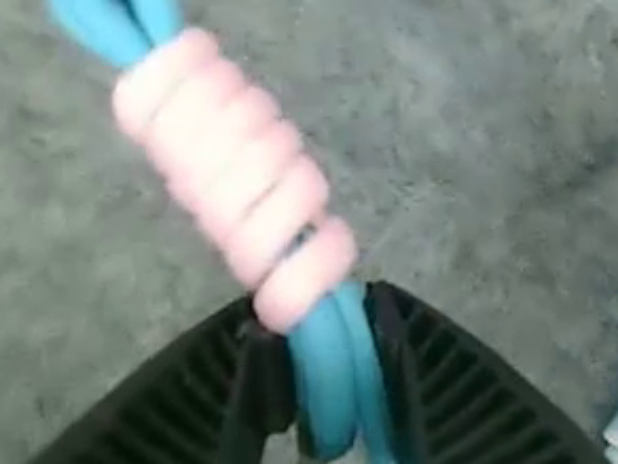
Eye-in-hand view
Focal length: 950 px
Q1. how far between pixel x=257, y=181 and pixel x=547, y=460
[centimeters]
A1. 4.7

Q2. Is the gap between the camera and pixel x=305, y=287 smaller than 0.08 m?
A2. No

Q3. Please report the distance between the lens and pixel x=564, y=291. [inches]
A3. 9.4

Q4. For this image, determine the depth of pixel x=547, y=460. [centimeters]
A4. 9.8

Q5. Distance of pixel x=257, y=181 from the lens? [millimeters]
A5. 118

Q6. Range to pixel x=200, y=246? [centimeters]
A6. 22.6

